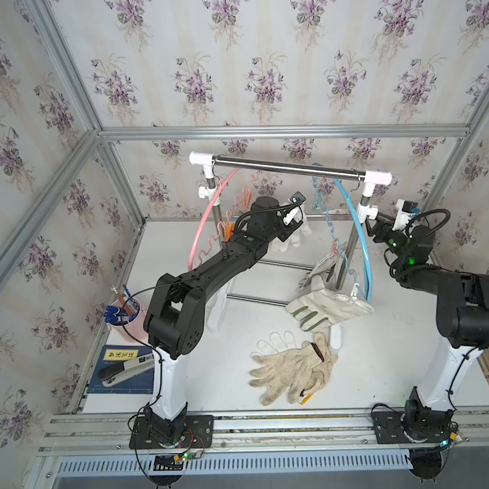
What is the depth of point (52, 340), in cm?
78.6
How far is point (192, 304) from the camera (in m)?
0.509
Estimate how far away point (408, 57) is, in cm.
83.8
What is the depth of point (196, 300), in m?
0.508
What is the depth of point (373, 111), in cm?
95.7
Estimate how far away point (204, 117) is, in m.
0.958
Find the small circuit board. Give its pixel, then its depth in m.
(175, 463), 0.732 m
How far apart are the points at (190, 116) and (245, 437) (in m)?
0.939
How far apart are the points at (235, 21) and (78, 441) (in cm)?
113.3
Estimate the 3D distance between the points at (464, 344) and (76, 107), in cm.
114.9
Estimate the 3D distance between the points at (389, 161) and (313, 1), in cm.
56.5
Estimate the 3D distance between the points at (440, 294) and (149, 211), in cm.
110.1
